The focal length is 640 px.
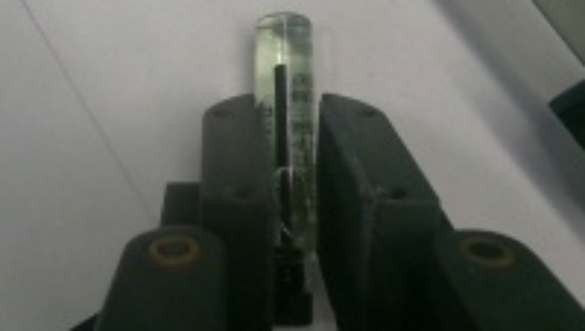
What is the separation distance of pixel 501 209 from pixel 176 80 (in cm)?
6.2

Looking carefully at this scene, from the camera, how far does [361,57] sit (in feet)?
0.385

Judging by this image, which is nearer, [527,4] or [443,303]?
[443,303]

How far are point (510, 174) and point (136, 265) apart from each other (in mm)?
73

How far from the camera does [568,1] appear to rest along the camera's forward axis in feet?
0.354

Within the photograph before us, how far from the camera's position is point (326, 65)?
113 mm

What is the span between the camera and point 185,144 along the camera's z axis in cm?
11.4

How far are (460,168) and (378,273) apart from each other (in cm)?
4.6

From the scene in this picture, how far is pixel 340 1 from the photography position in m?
0.119

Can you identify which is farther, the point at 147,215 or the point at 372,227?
the point at 147,215

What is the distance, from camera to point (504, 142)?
0.381 ft

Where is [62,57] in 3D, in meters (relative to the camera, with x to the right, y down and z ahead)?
(-0.043, -0.020, 0.115)

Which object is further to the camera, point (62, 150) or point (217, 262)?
point (62, 150)

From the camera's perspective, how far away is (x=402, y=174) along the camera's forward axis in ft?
0.259

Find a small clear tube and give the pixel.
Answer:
[288,83]

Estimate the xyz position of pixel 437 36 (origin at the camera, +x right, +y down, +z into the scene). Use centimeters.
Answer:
(2.6, -2.4, 11.8)

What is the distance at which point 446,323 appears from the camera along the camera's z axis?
67mm

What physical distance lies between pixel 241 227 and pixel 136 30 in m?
0.057
